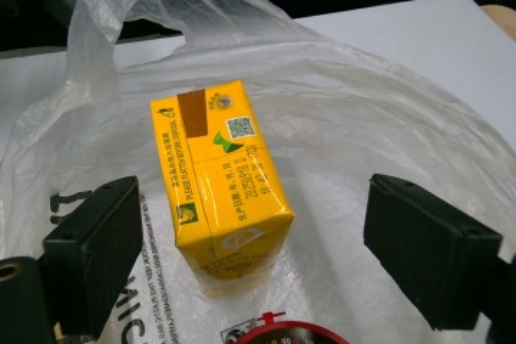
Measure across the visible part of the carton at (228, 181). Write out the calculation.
Actual size ~ 3.8 cm
Edges: (168, 196), (275, 170)
Apparent size = sqrt((275 - 168)**2 + (196 - 170)**2) = 110 px
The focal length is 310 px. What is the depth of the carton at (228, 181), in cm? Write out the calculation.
Depth = focal length * actual size / apparent size = 310 * 3.8 / 110 = 10.7 cm
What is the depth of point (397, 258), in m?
0.081
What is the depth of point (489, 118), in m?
0.250
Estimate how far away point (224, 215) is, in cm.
10.2
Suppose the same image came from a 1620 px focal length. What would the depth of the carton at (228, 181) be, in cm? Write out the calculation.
Depth = focal length * actual size / apparent size = 1620 * 3.8 / 110 = 56.0 cm
